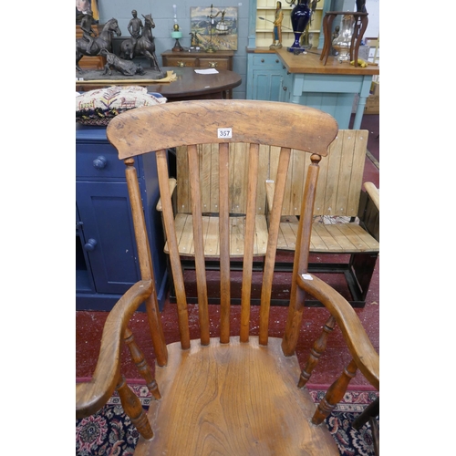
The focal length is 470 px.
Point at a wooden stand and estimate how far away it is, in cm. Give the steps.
Position in the image: (354, 38)
Opposite edges: (320, 56), (367, 13)
Span in the image = sqrt((367 - 320)^2 + (56 - 13)^2) = 64 px
Actual span ≈ 35.1 cm
Distance = focal length * actual span / span in the image = 470 * 35.1 / 64 = 257.8 cm
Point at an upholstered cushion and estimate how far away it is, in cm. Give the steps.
Position in the image: (111, 103)
Opposite edges: (76, 110), (163, 97)
Span in the image = sqrt((163 - 76)^2 + (110 - 97)^2) = 88 px
Actual span ≈ 34.1 cm
Distance = focal length * actual span / span in the image = 470 * 34.1 / 88 = 182.1 cm
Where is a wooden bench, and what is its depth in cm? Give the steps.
Position in the image: (326, 206)
Opposite edges: (159, 202), (374, 224)
Span in the image = sqrt((374 - 159)^2 + (224 - 202)^2) = 216 px
Actual span ≈ 99.5 cm
Distance = focal length * actual span / span in the image = 470 * 99.5 / 216 = 216.5 cm
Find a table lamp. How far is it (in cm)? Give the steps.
Position in the image: (176, 32)
Opposite edges: (174, 5), (178, 51)
Span in the image = sqrt((178 - 174)^2 + (51 - 5)^2) = 46 px
Actual span ≈ 41.1 cm
Distance = focal length * actual span / span in the image = 470 * 41.1 / 46 = 419.9 cm
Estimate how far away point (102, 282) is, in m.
2.101
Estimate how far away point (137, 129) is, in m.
1.347
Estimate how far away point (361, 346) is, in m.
1.232
